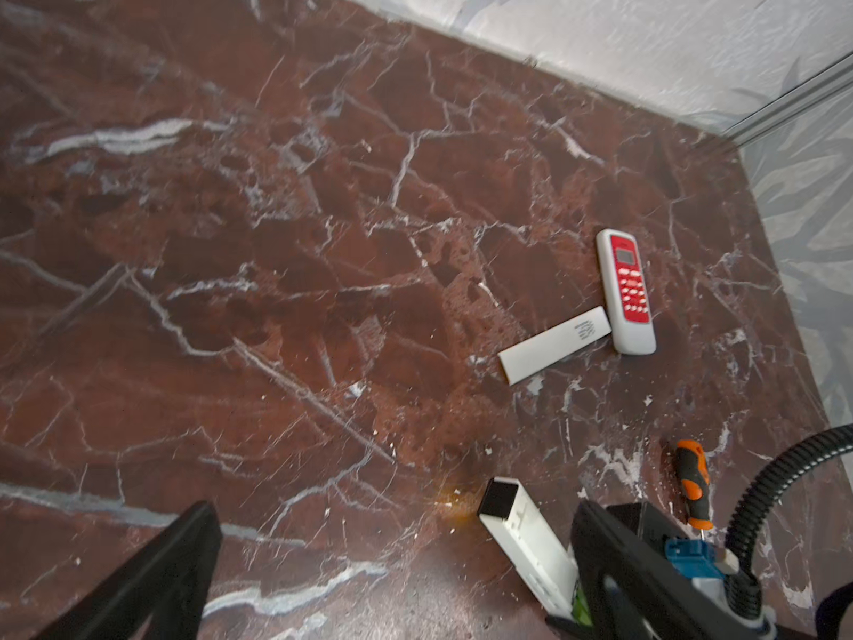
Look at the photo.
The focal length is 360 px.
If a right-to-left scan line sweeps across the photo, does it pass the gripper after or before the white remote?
after
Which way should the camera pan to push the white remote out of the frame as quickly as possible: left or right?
left
